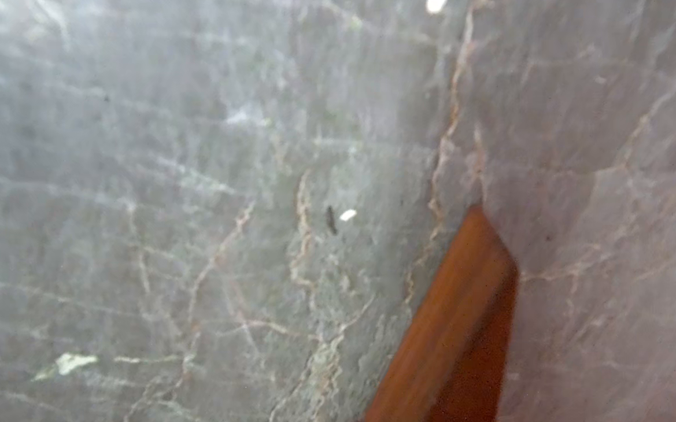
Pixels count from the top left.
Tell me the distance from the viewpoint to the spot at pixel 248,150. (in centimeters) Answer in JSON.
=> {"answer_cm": 7.4}
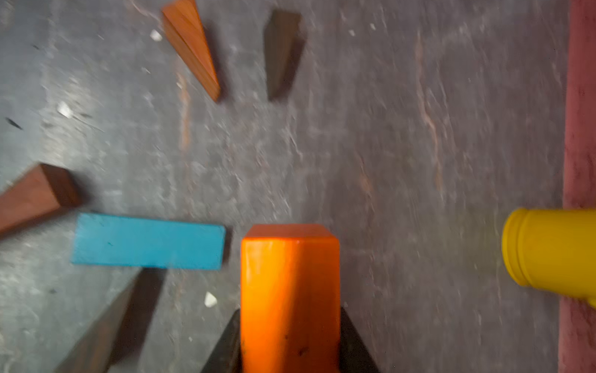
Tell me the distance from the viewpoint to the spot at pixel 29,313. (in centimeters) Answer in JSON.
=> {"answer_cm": 14.6}
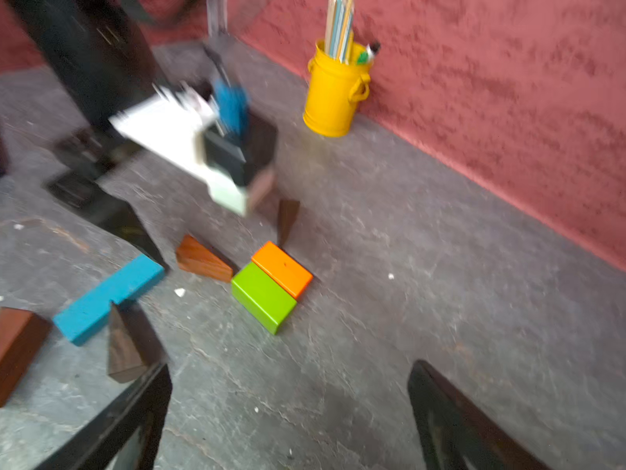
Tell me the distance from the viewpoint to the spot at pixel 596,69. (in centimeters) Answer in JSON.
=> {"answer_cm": 36.9}
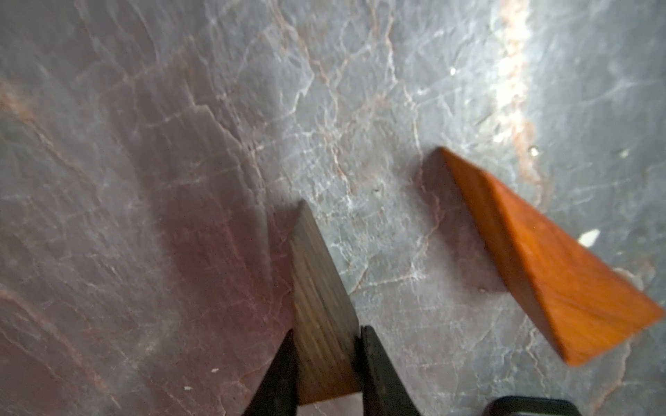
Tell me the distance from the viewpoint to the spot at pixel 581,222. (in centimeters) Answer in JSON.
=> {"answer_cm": 8.0}
